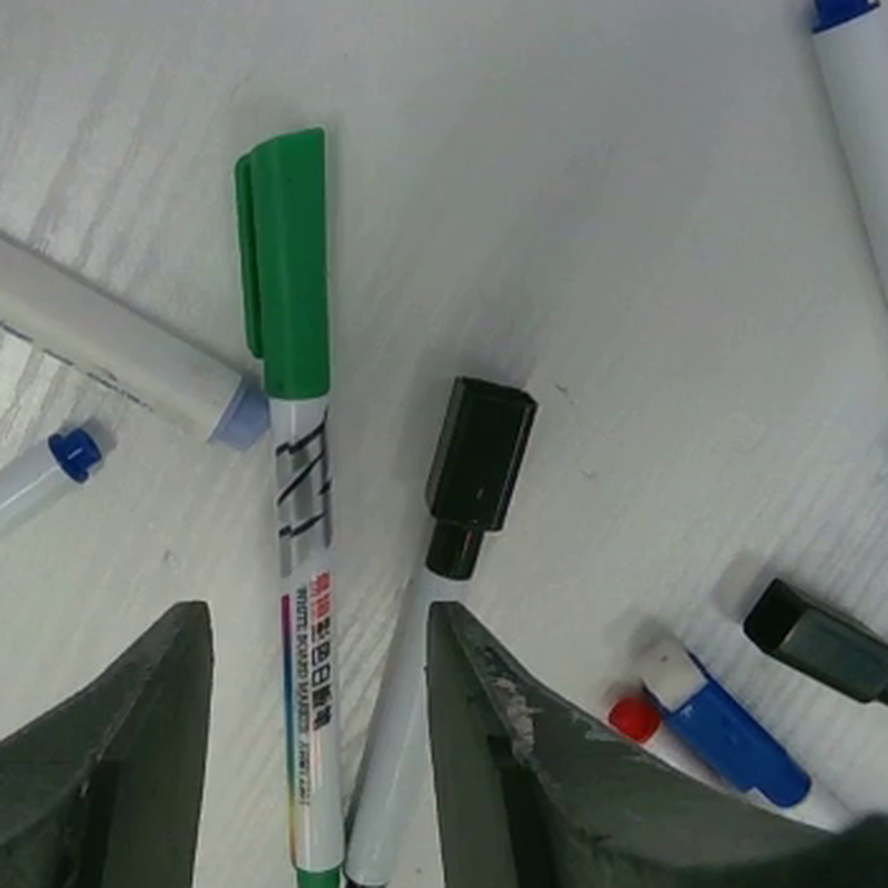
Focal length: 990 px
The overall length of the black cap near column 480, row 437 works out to three centimetres.
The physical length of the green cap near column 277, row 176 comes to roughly four centimetres.
